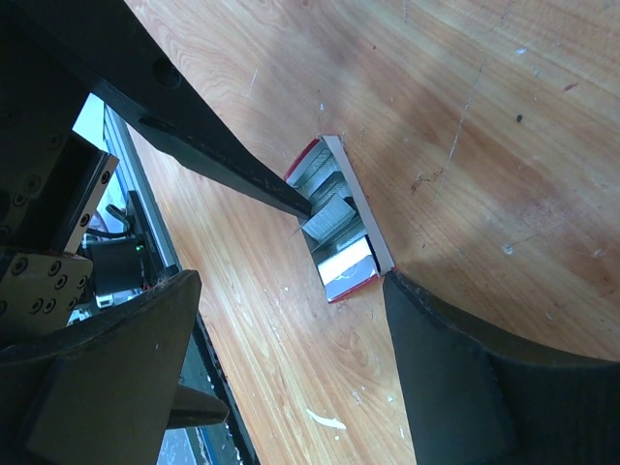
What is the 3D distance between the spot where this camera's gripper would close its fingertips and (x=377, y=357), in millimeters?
54

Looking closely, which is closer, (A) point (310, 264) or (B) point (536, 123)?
(B) point (536, 123)

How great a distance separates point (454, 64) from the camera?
121 mm

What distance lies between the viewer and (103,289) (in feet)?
1.367

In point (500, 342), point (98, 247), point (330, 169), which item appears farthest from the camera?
point (98, 247)

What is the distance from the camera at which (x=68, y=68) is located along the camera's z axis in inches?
4.27

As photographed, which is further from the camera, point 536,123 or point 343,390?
point 343,390

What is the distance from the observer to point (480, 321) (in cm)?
9.4

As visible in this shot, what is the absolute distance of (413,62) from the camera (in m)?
0.134

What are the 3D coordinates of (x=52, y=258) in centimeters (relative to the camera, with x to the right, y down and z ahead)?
(-9.3, 1.0, 13.7)

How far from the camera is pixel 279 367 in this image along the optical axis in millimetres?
236

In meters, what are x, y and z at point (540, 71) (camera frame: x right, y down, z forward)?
(0.063, -0.043, 0.101)

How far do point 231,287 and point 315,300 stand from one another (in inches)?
4.17

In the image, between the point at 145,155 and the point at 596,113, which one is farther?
the point at 145,155

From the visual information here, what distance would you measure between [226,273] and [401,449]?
175mm

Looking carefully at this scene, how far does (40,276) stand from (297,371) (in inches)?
5.55

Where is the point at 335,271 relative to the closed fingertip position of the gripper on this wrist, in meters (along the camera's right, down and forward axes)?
(0.019, -0.001, 0.015)

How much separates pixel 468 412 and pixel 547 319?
1.93 inches

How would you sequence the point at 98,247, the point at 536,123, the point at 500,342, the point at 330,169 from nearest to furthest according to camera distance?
the point at 500,342
the point at 536,123
the point at 330,169
the point at 98,247

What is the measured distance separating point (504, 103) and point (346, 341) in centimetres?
12.2

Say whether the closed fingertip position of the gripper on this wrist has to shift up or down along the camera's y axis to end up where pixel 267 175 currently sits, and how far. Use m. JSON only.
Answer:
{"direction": "up", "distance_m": 0.040}

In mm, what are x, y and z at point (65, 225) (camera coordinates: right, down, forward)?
(-99, -2, 152)

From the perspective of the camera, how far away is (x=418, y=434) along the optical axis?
0.109 m

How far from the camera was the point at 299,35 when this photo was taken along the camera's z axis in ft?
0.605

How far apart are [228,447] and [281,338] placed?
0.167 meters

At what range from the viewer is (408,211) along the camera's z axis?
14.3cm

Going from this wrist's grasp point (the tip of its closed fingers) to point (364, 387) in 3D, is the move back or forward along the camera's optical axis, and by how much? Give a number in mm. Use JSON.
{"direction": "forward", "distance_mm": 24}
